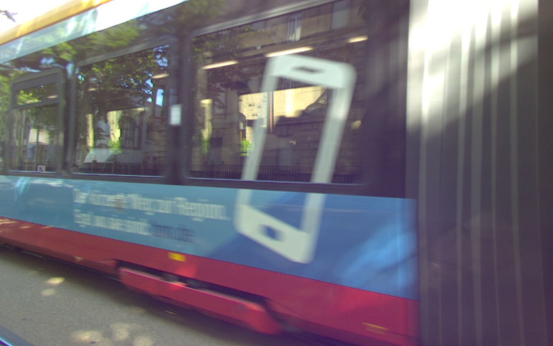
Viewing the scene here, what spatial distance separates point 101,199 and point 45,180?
4.17 ft

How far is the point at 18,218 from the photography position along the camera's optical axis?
246 inches

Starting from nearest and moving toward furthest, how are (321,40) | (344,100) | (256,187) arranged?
(344,100)
(256,187)
(321,40)

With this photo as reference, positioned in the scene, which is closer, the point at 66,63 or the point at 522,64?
the point at 522,64

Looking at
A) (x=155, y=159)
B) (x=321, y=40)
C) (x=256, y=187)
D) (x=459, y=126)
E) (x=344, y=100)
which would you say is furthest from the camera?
(x=155, y=159)

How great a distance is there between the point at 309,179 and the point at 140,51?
2355mm

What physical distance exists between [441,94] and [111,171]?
11.3 feet

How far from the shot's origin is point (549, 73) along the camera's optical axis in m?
2.17

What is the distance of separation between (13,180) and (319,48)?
171 inches

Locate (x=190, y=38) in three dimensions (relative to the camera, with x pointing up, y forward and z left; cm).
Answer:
(106, 374, 69)

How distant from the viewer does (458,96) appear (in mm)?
2423

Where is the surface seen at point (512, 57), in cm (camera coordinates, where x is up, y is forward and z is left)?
(56, 224, -117)

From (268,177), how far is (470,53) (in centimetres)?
156

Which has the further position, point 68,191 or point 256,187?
point 68,191

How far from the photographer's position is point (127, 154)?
4.88 meters

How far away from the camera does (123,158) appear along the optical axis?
4799 millimetres

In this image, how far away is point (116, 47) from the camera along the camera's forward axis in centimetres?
471

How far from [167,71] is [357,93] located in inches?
120

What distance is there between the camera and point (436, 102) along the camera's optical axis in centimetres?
251

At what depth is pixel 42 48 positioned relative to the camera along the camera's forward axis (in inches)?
237

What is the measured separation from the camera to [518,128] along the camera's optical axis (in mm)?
2227

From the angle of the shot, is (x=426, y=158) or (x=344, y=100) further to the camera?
(x=344, y=100)

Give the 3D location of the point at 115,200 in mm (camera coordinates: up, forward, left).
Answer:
(-261, 4677, 1578)
